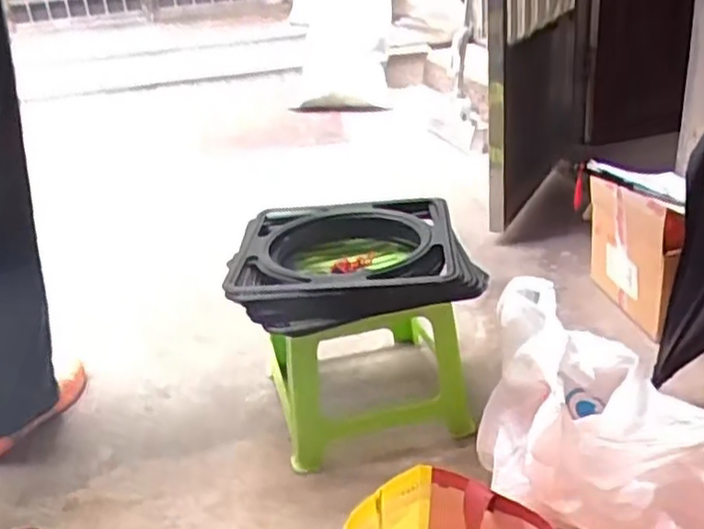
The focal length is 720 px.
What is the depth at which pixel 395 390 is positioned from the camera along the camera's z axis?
1.282m

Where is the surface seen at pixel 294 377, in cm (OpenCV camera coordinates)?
(-8.6, 16.7, 106.3)

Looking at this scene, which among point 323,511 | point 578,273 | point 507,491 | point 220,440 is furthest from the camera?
point 578,273

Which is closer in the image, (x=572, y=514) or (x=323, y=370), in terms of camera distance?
(x=572, y=514)

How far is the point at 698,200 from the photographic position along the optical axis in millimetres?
976

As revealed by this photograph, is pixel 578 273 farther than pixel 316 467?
Yes

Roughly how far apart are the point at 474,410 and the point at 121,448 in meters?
0.618

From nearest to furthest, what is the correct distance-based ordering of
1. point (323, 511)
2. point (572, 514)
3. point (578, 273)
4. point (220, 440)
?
point (572, 514) → point (323, 511) → point (220, 440) → point (578, 273)

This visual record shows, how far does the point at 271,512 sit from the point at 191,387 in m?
0.398

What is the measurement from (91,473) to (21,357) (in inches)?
8.73

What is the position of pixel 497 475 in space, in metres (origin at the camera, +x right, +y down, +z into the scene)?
(0.191, 0.276, 0.941)

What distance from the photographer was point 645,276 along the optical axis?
4.220ft

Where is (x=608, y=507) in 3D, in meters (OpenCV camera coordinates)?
(0.278, 0.263, 0.778)

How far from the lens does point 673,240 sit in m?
1.183

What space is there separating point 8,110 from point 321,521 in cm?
74.0

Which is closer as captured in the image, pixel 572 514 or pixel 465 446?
pixel 572 514

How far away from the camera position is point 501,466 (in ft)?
3.085

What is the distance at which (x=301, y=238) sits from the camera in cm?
124.9

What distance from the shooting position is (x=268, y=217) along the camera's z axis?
1229mm

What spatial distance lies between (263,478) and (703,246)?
72.7cm

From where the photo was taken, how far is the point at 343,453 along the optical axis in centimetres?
112.2

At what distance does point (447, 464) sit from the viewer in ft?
3.703

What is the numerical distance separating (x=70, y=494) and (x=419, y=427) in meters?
0.560
